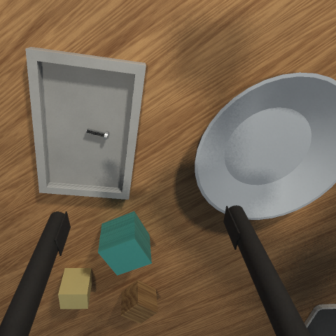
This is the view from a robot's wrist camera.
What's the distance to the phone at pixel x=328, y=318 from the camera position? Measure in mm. Roughly 451 millimeters
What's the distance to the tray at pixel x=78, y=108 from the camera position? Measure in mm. Roughly 219 millimeters
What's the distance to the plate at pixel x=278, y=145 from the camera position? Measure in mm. Roughly 264 millimeters
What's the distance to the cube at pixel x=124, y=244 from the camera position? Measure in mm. Roughly 257 millimeters
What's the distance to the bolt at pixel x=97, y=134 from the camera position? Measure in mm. Roughly 228 millimeters
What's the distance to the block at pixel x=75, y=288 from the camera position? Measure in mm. Roughly 305 millimeters
